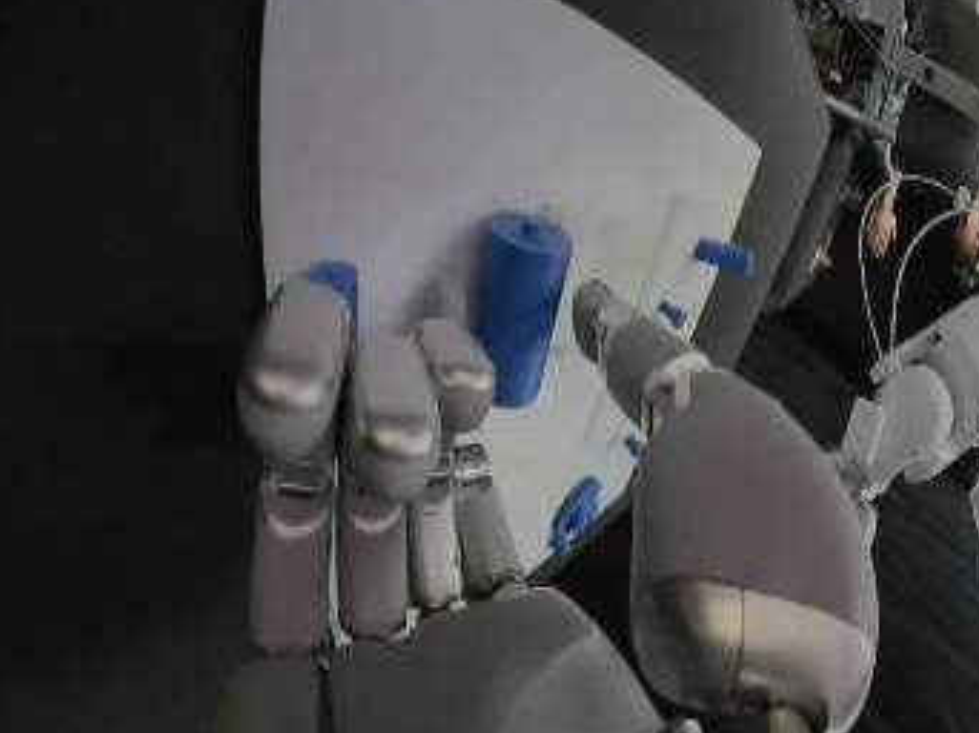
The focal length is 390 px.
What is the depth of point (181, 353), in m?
0.09
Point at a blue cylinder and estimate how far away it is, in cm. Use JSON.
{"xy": [525, 259], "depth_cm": 13.3}
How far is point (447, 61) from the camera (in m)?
0.10
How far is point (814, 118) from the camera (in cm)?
41.3
